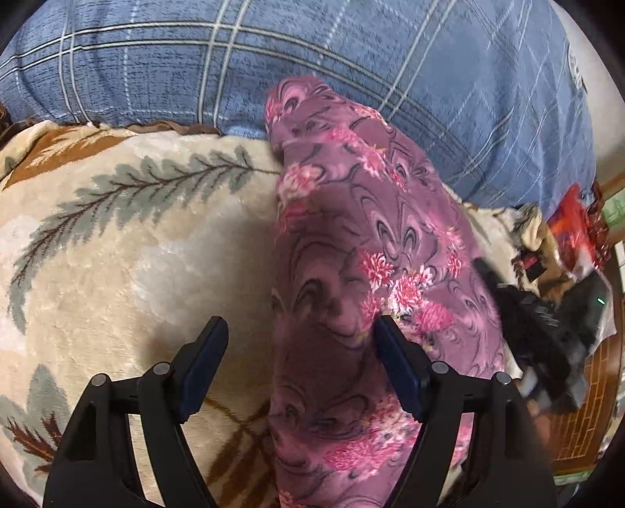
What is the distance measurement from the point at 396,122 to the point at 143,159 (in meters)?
0.23

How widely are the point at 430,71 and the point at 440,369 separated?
0.25 meters

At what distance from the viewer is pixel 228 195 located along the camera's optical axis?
6.29 inches

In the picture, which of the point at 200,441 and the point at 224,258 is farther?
the point at 224,258

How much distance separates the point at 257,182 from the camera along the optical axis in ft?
0.57

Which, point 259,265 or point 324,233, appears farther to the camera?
point 259,265

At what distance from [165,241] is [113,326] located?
0.06 meters

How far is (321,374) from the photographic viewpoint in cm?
9.8

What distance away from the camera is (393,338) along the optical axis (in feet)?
0.29

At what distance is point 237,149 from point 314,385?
17.8 centimetres

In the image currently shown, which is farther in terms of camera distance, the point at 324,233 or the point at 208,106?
the point at 208,106

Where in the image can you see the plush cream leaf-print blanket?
(129, 250)

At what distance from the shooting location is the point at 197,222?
5.68 inches

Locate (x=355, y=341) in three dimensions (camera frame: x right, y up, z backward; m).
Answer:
(0.023, -0.037, -0.098)

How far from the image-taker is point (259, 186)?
172 mm

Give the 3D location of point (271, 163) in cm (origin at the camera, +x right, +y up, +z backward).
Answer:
(-2.5, 7.5, -18.6)

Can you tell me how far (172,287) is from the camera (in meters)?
0.12

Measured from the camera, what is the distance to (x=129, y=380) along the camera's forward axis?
6.2cm
